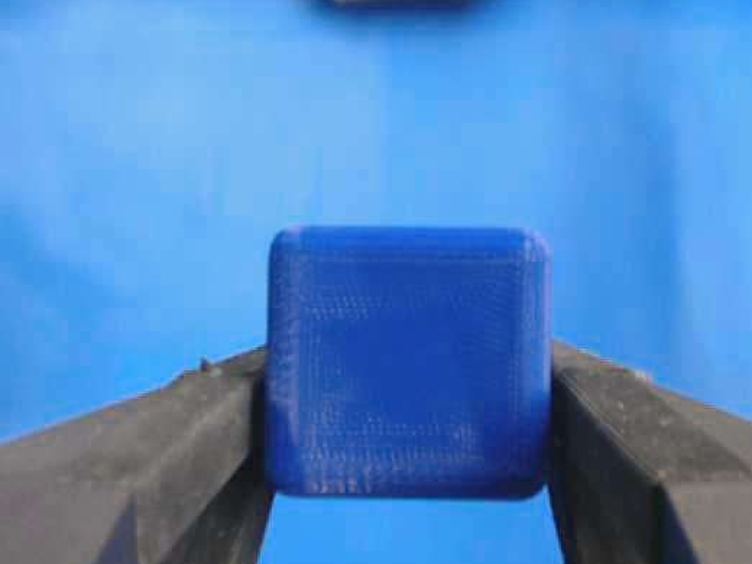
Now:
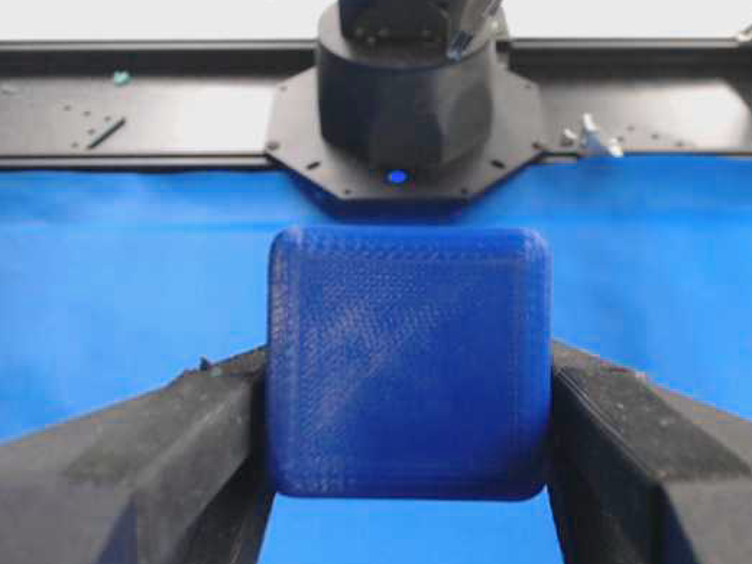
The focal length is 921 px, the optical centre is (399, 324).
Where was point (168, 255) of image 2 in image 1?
[148, 73]
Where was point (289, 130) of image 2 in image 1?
out of view
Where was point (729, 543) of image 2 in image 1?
on the gripper
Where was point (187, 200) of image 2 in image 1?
[165, 5]
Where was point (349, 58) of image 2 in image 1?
out of view
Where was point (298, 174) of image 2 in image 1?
out of view
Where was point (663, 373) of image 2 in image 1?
[689, 207]
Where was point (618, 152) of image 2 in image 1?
out of view
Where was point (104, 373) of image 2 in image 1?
[90, 215]
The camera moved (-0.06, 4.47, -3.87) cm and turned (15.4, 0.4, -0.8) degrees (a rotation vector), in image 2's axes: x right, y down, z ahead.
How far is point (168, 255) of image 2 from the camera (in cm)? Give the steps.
Same point in image 1: (148, 73)
Lens distortion: small
With the camera's turn undone = (148, 73) rotated by (-15.4, -0.4, 0.8) degrees = (152, 323)
Disparity in y = 323 - 255 = 68 px
Pixels from centre = 323 - 324 = -1 px
Depth = (focal length × move down - pixels from centre × move ahead) / disparity = (921 × 4.47 - (-1) × (-3.87)) / 68 = (4116.87 - 3.87) / 68 = 4113 / 68 = 60.5 cm
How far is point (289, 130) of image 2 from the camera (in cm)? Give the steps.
Same point in image 1: out of view, so can't triangulate
Depth by eye ≈ 66.4 cm
